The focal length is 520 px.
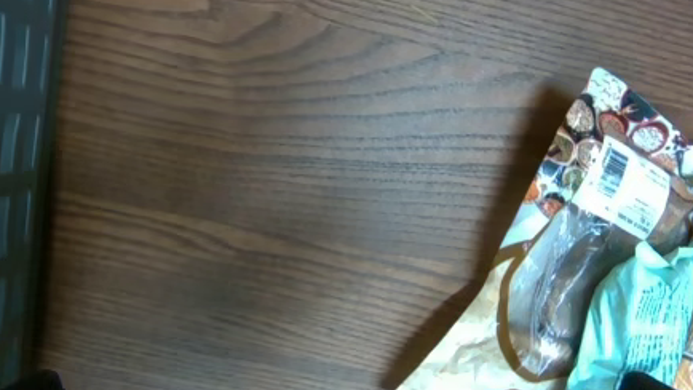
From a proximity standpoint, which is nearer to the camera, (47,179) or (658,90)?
(47,179)

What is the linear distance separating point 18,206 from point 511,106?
0.270 m

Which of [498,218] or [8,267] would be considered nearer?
[8,267]

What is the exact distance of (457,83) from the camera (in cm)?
30.2

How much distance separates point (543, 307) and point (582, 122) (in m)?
0.099

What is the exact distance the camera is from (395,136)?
302mm

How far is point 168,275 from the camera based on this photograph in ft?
0.982

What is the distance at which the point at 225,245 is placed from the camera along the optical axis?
0.984 ft

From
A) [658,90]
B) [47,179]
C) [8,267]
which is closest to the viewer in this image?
[8,267]

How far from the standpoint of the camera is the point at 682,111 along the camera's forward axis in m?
0.313

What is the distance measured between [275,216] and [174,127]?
0.249ft

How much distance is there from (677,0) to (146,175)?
0.322 m

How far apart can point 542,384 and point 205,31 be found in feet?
0.880

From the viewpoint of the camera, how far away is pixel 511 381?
283 mm

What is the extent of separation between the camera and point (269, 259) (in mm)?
302

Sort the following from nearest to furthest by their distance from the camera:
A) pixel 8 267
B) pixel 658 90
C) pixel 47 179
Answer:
pixel 8 267 → pixel 47 179 → pixel 658 90

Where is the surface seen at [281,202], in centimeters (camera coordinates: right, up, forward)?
(-3.8, -0.4, 30.0)

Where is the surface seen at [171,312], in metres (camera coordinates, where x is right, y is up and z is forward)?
(-0.104, -0.070, 0.302)

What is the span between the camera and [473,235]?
31.0 cm

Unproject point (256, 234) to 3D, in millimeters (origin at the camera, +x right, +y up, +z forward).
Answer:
(-53, -23, 301)

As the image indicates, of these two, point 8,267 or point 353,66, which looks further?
point 353,66

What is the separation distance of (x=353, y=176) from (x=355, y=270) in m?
0.056

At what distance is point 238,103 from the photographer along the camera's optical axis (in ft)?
0.963
